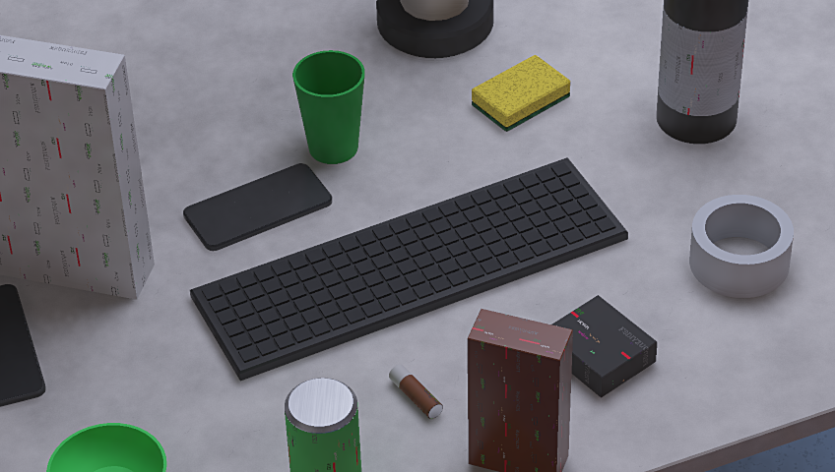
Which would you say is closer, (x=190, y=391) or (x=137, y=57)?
(x=190, y=391)

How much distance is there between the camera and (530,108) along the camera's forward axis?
252.7 centimetres

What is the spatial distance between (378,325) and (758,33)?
0.626 meters

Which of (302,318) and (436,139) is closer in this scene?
(302,318)

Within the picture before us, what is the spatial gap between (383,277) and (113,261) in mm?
271

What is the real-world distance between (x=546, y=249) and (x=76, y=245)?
47.5 centimetres

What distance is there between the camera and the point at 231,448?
86.86 inches

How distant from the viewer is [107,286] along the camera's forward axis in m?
2.350

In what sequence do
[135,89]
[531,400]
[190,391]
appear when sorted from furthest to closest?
[135,89] → [190,391] → [531,400]

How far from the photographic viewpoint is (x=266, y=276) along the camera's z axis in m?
2.348

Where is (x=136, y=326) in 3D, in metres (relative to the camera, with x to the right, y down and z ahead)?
(-0.281, 0.091, 2.325)

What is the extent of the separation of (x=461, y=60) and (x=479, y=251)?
326mm

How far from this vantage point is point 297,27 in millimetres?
2663

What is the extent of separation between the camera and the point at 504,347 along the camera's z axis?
205.7 centimetres

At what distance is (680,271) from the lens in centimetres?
236.4

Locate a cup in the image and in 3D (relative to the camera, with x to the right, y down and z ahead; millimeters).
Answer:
(330,103), at (-91, -138, 2420)

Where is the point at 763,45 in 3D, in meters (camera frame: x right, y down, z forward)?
(0.390, -0.215, 2.621)

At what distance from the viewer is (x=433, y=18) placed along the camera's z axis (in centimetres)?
260.8

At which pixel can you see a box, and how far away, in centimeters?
(607, 346), 225.0 centimeters
